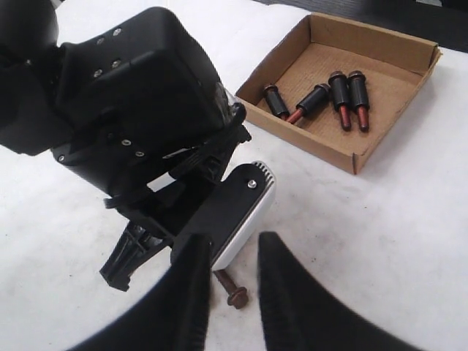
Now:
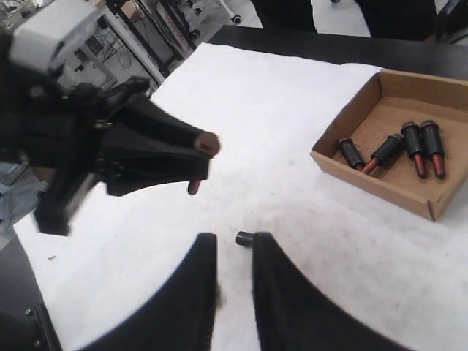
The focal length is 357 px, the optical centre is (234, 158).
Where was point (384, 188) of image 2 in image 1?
[308, 139]
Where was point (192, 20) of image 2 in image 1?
out of view
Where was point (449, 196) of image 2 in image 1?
[371, 149]
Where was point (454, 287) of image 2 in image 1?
[369, 241]
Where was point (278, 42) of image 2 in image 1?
out of view
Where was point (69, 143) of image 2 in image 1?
moved
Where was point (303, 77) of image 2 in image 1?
[229, 14]
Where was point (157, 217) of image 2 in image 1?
[49, 166]
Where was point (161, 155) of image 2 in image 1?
moved
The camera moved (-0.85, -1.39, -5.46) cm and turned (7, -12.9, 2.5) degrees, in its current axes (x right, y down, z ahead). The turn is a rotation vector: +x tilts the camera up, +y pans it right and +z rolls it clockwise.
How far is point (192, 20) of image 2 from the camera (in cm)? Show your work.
Match in image 1: out of view, so can't triangulate
Estimated depth ~ 273.5 cm
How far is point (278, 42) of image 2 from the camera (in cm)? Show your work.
Match in image 1: out of view, so can't triangulate
Estimated depth ~ 72.4 cm
